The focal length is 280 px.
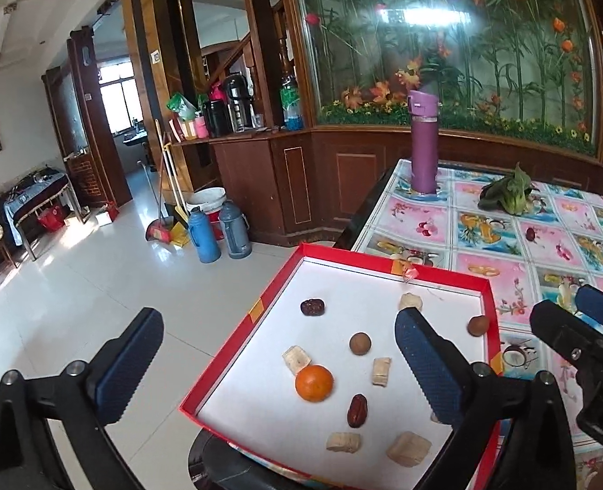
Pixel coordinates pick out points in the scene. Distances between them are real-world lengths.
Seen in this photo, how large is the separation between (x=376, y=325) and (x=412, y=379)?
7.6 cm

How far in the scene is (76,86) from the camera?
2058 millimetres

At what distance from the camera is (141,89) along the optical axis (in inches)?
63.67

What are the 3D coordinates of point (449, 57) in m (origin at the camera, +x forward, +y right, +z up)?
(0.973, 0.754, 0.895)

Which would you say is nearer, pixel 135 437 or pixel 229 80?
pixel 135 437

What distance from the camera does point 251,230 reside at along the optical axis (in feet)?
5.99

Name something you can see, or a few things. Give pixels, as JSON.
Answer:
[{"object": "red box tray", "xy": [371, 255]}]

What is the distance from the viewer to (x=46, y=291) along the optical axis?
5.102ft

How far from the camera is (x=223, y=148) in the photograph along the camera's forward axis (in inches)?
60.62

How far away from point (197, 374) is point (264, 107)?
1447 millimetres

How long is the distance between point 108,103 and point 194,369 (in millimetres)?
4872

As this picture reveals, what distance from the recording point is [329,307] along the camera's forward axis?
0.31m

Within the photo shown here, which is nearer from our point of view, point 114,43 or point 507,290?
point 507,290

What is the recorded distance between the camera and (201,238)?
5.326 ft

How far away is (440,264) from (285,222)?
1354mm

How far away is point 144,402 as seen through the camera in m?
0.89

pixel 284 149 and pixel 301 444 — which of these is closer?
pixel 301 444

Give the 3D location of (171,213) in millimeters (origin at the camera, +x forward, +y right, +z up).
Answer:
(2142, -1099, 262)
